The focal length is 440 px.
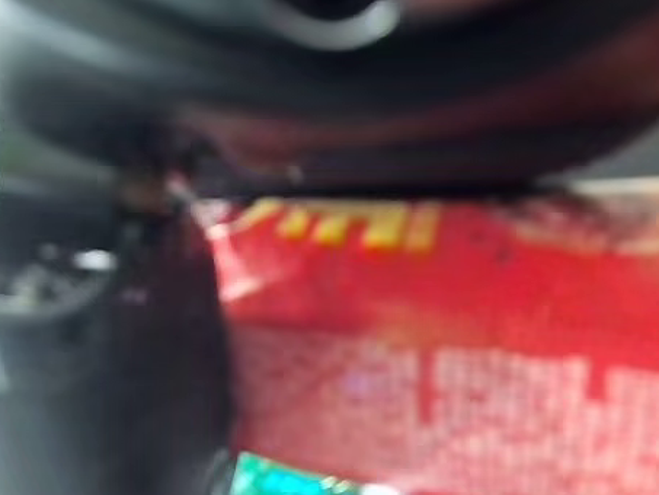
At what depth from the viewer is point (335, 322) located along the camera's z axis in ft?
0.236

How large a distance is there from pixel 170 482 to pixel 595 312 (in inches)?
2.93

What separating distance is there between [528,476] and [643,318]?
34 mm

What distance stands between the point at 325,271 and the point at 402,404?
2.7 cm

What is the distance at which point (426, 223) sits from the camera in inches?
2.98

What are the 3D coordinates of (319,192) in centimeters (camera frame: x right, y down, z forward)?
(-0.2, -0.9, 7.8)

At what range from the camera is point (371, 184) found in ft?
0.229

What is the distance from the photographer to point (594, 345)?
63 millimetres

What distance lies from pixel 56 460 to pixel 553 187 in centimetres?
8.9

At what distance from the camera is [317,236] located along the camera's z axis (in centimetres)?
7.8

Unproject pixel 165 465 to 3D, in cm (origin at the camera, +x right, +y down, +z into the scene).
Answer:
(-2.6, 3.5, 7.1)

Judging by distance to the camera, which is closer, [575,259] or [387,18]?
[387,18]

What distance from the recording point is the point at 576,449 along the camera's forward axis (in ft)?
0.219

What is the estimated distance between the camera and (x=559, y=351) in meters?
0.065

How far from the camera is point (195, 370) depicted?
2.85 inches

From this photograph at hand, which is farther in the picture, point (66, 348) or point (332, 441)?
point (332, 441)

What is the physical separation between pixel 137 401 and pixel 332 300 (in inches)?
1.26

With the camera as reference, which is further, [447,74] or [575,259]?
[575,259]

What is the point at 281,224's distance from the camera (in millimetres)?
81

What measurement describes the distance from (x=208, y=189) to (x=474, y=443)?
0.063 meters

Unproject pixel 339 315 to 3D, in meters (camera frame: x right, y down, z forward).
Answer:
(0.002, 0.011, 0.072)
